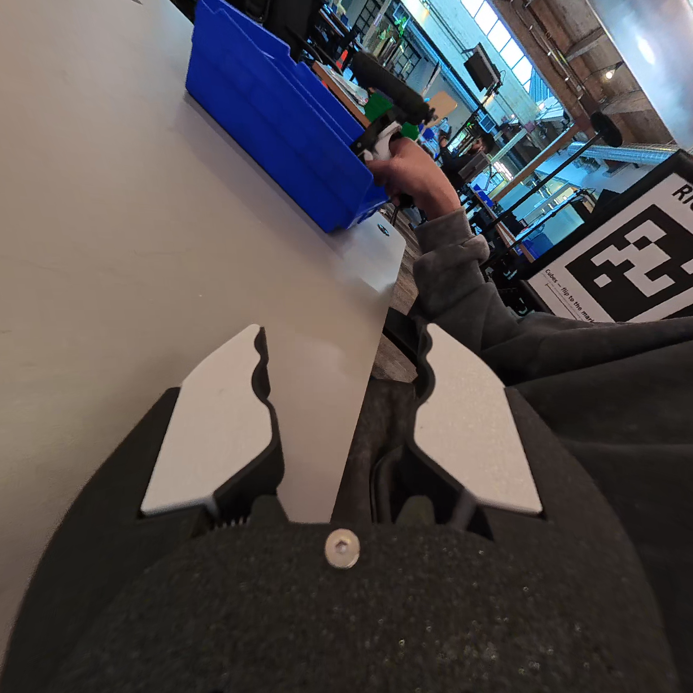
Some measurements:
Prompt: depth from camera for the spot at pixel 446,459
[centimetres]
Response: 6.8 centimeters.

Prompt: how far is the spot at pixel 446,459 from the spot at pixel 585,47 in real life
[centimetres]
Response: 672.6 centimeters.

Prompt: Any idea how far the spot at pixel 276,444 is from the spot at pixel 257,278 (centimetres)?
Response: 23.3 centimeters.

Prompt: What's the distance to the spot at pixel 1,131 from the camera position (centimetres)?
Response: 19.3 centimeters.

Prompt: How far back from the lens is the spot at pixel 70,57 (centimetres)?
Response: 27.7 centimeters.

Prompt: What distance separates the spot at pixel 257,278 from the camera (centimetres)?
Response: 27.6 centimeters.

